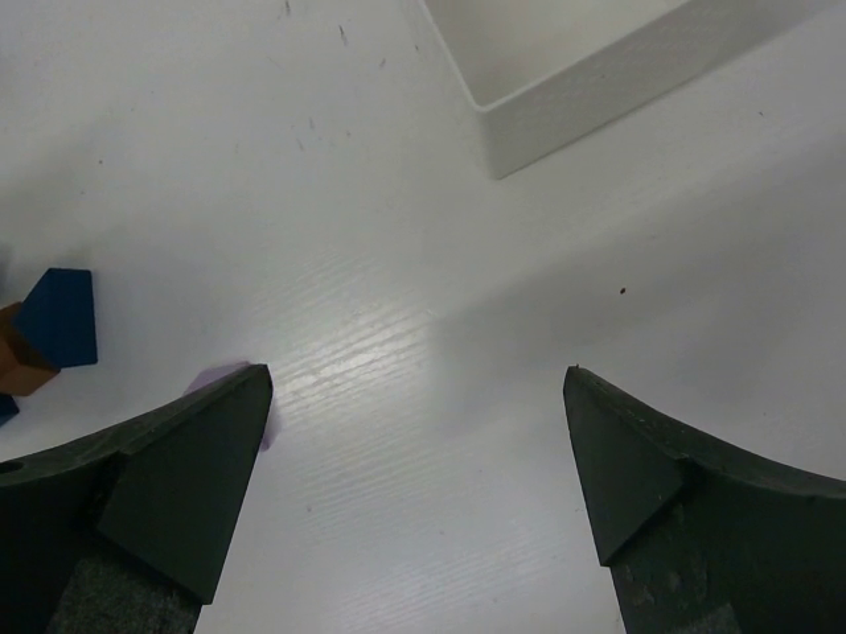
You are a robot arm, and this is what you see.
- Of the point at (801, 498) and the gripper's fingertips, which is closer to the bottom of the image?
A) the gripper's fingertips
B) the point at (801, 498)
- B
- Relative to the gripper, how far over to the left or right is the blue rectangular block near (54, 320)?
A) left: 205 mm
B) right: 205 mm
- A
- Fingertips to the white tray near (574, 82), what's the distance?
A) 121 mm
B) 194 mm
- A
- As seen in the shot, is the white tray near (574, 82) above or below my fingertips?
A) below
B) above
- B
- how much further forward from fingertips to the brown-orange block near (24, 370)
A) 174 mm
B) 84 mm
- B
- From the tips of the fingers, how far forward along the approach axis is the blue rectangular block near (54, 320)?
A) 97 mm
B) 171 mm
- A
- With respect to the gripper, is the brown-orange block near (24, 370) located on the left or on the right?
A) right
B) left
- B
